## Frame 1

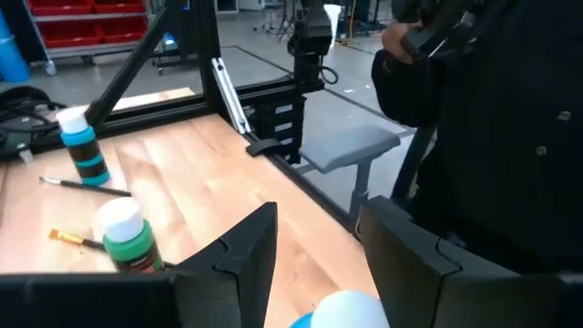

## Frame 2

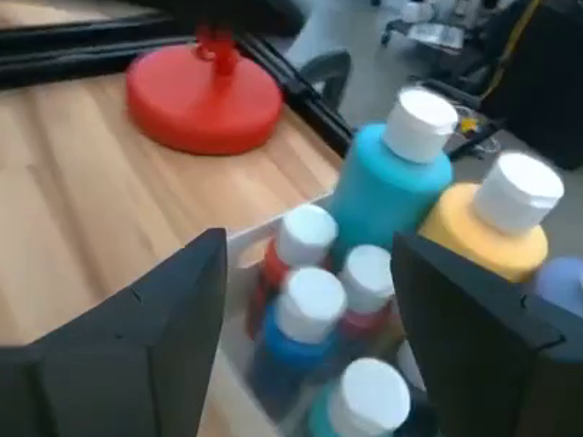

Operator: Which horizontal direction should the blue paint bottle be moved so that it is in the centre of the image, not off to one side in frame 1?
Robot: Right
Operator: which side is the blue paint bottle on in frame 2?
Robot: Right
